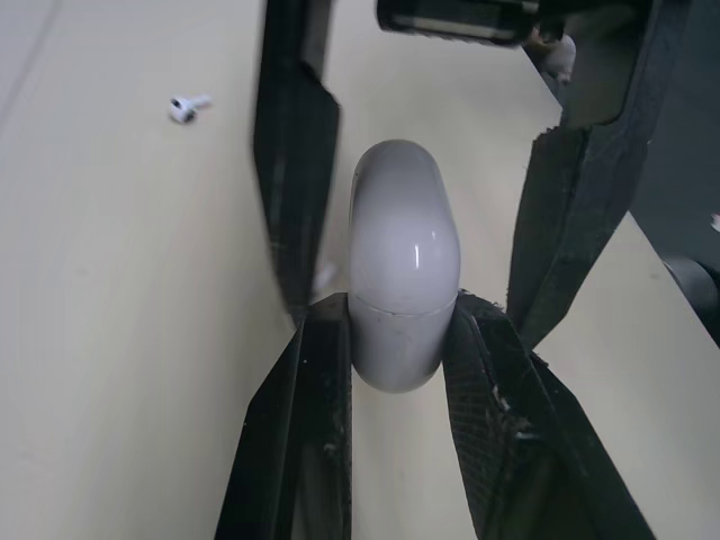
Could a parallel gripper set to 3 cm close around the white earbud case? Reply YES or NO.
YES.
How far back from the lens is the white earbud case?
Around 7.5 cm.
